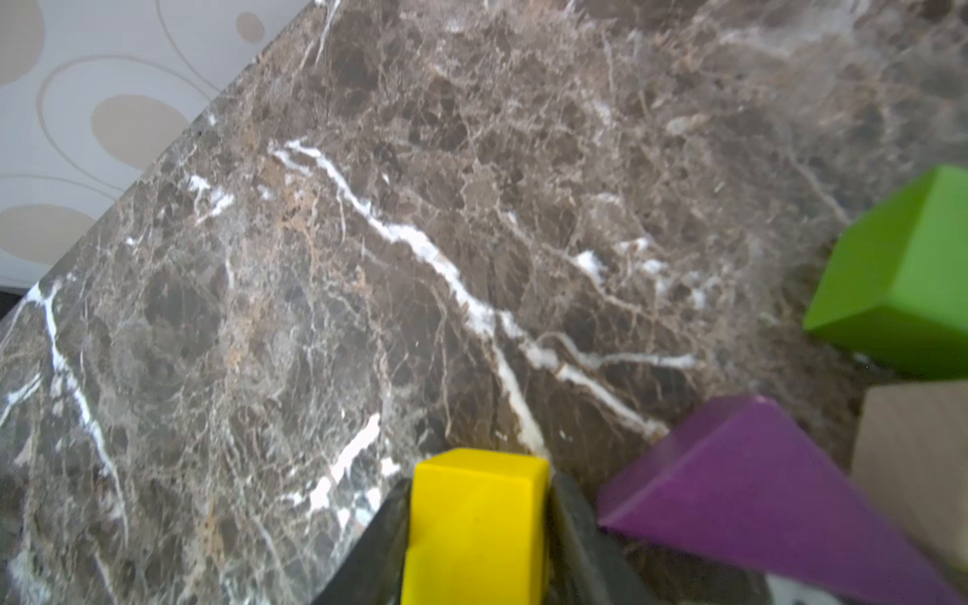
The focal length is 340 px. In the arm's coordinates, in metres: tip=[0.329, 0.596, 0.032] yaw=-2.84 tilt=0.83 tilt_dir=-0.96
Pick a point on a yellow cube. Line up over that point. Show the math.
Yellow cube: at (475, 528)
Spot straight below the gripper: (483, 493)
Offset right in the image ≈ 0.003 m
Offset up in the image ≈ -0.003 m
Image right, in the arm's axes = (cos(yaw), sin(yaw)) = (cos(-2.84), sin(-2.84)) = (-0.955, -0.297)
Image up, in the arm's axes = (-sin(yaw), cos(yaw)) = (0.297, -0.955)
Move = offset right × image right + offset up × image up = 0.003 × (-0.955, -0.297) + (-0.003) × (0.297, -0.955) = (-0.004, 0.002) m
New position = tip + move = (0.329, 0.596) + (-0.004, 0.002) = (0.325, 0.598) m
Length of the move = √((-0.004)² + 0.002²) = 0.004 m
Lined up before the move (within 0.02 m)? 0.004 < 0.02, so yes
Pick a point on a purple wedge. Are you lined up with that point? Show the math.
Purple wedge: at (732, 483)
Spot straight below the gripper: (483, 493)
Offset right in the image ≈ 0.055 m
Offset up in the image ≈ 0.008 m
Image right, in the arm's axes = (cos(yaw), sin(yaw)) = (cos(-2.84), sin(-2.84)) = (-0.955, -0.297)
Image up, in the arm's axes = (-sin(yaw), cos(yaw)) = (0.297, -0.955)
Move = offset right × image right + offset up × image up = 0.055 × (-0.955, -0.297) + 0.008 × (0.297, -0.955) = (-0.050, -0.024) m
New position = tip + move = (0.329, 0.596) + (-0.050, -0.024) = (0.279, 0.572) m
Length of the move = √((-0.050)² + (-0.024)²) = 0.055 m
Lined up (within 0.02 m)? 0.055 ≥ 0.02, so no
